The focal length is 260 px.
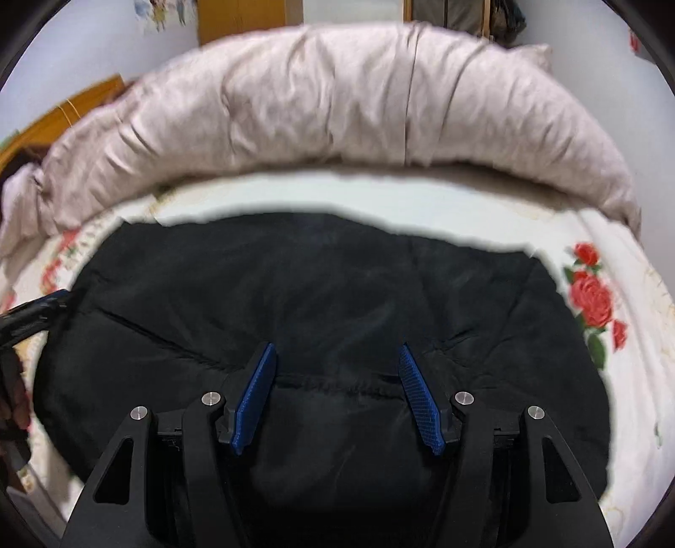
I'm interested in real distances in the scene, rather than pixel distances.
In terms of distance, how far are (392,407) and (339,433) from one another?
2.6 centimetres

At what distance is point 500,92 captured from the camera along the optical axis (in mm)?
249

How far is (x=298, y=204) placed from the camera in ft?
1.159

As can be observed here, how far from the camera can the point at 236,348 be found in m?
0.125

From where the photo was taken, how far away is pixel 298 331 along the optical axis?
0.131m

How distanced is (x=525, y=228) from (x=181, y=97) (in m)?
0.628

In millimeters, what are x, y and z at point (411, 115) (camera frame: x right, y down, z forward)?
(111, -246, 312)

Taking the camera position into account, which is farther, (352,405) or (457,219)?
(457,219)

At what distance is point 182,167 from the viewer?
1.287 feet

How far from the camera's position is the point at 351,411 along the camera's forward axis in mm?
101

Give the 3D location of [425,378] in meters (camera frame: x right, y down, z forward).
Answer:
(0.033, 0.035, 0.087)

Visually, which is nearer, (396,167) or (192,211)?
(192,211)

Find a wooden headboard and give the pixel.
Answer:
(63, 113)

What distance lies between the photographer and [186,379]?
10.9cm

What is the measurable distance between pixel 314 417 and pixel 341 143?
38.0 cm

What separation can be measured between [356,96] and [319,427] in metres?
0.398

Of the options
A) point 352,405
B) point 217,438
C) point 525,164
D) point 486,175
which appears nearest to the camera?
point 217,438

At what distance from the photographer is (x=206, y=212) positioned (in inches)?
14.16
